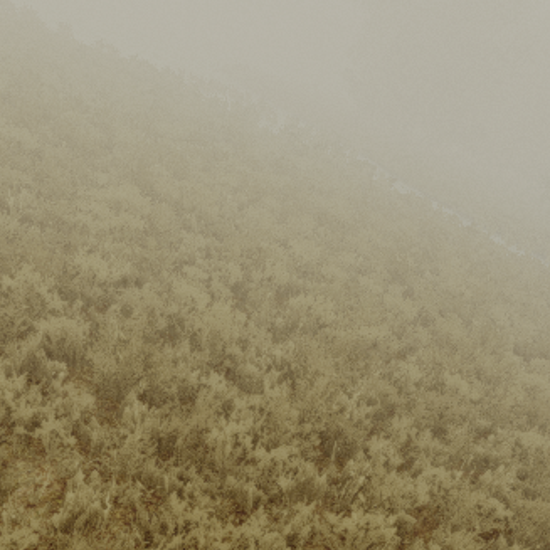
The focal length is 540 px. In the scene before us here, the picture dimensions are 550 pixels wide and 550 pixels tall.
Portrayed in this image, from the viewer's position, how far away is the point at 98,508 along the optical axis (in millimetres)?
3945

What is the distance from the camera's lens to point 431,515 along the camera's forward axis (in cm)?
509

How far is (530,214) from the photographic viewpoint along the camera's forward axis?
32.5 metres

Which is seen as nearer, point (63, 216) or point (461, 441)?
point (461, 441)

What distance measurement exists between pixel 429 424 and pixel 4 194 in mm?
6320

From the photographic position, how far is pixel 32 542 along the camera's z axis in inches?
142

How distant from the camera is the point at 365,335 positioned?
24.7 ft

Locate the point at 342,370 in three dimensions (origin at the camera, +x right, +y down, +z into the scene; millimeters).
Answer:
(858, 1214, 6599)

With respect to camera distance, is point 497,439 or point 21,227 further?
point 21,227

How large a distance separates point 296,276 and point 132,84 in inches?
465

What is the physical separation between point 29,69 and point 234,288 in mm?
10128

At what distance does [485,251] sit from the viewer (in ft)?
52.0

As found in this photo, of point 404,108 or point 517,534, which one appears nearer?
point 517,534

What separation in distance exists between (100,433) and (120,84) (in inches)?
615

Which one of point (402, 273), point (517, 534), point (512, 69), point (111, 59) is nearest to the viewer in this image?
point (517, 534)

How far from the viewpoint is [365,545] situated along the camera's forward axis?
4066 mm

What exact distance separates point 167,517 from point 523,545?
3533mm

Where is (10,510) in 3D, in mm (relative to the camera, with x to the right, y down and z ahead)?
(-1791, 1651, 3854)

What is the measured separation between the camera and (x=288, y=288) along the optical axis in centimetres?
915

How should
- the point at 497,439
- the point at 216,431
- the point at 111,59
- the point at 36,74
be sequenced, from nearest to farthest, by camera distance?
1. the point at 216,431
2. the point at 497,439
3. the point at 36,74
4. the point at 111,59

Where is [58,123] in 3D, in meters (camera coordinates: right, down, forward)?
(-4.20, -2.86, 12.67)
